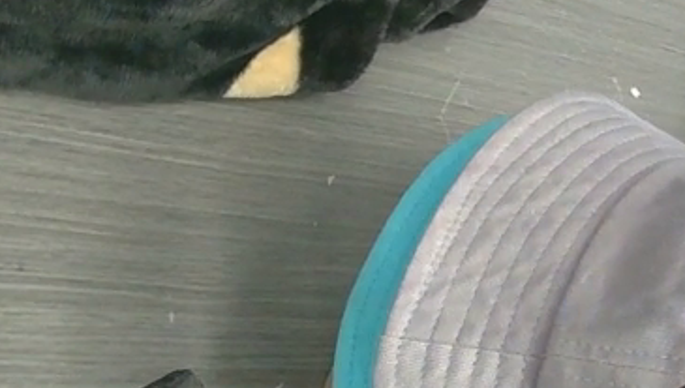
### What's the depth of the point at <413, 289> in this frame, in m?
0.25 metres

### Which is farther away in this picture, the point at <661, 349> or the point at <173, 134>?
The point at <173, 134>

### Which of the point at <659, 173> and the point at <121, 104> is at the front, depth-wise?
The point at <659, 173>

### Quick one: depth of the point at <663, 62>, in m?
0.59 metres

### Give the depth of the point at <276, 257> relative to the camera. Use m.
0.40 metres

